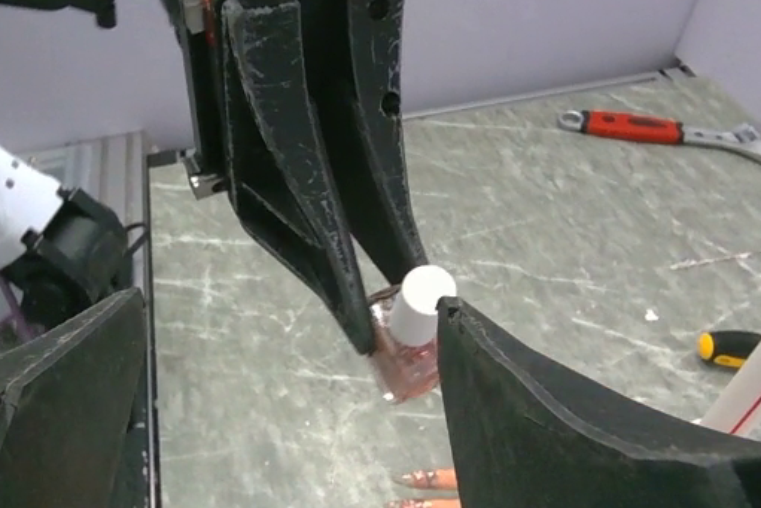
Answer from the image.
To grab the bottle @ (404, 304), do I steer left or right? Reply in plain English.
Hmm, right.
